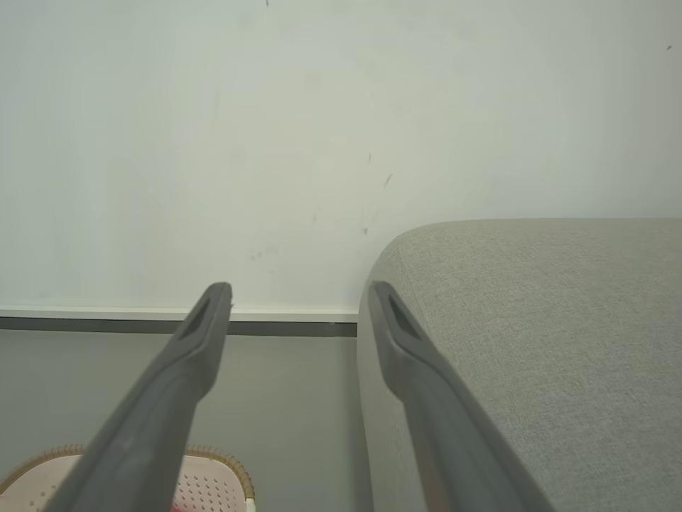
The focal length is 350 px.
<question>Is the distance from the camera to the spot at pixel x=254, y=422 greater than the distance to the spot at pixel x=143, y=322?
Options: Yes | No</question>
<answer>No</answer>
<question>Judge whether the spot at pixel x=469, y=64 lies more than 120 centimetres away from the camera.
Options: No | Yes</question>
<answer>No</answer>
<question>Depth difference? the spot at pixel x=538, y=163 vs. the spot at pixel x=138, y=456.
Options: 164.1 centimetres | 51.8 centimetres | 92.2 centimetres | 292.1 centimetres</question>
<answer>51.8 centimetres</answer>
